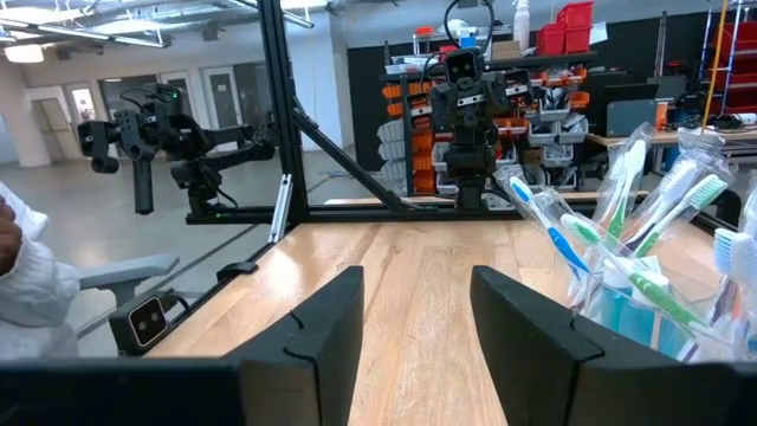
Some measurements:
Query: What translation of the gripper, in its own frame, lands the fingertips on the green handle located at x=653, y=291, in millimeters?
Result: Right: 195 mm, down: 99 mm, forward: 151 mm
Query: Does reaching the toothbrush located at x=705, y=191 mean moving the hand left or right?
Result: Right
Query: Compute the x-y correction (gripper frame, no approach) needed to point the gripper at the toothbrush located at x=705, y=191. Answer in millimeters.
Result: Right: 269 mm, down: 40 mm
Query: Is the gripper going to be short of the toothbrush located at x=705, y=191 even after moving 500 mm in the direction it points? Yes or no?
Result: No
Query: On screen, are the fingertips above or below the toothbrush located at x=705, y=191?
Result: Below
